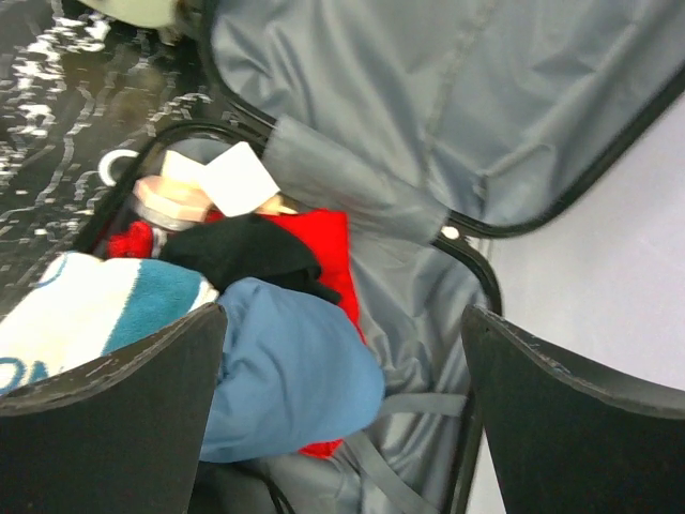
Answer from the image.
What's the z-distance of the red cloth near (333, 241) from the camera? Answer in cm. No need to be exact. Close to 47 centimeters.
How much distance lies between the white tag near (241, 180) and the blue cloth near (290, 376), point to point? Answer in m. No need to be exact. The distance is about 0.20 meters.
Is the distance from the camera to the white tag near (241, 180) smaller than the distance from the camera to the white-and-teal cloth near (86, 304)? Nope
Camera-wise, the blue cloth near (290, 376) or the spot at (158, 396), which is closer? The spot at (158, 396) is nearer.
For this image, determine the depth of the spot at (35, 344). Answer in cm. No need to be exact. Roughly 27 centimeters.
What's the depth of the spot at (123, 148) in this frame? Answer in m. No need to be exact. Approximately 0.49 meters.
